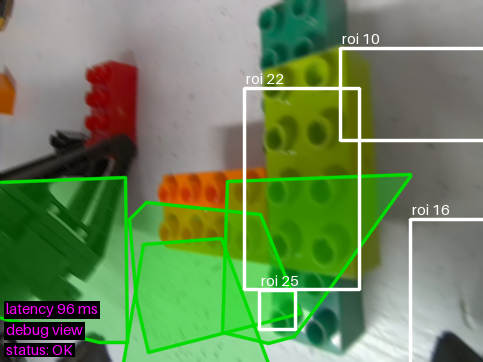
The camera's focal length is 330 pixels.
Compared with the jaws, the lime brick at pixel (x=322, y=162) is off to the right.
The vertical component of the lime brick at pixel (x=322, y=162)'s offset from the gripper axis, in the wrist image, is four centimetres up.
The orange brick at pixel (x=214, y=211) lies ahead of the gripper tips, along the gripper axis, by five centimetres.
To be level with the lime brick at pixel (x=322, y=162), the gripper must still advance three centimetres.
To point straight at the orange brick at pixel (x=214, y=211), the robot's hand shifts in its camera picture up.
